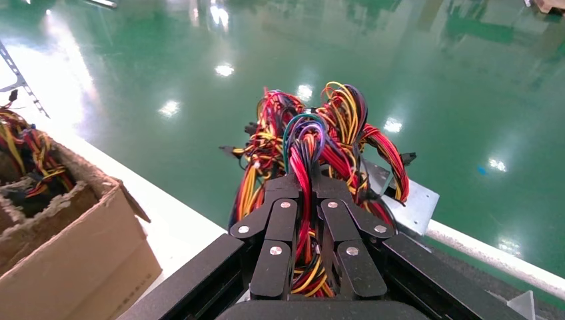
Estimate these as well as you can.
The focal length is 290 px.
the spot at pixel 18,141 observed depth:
45.5 cm.
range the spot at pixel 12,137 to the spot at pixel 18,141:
1.3 cm.
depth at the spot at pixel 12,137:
45.7 cm.
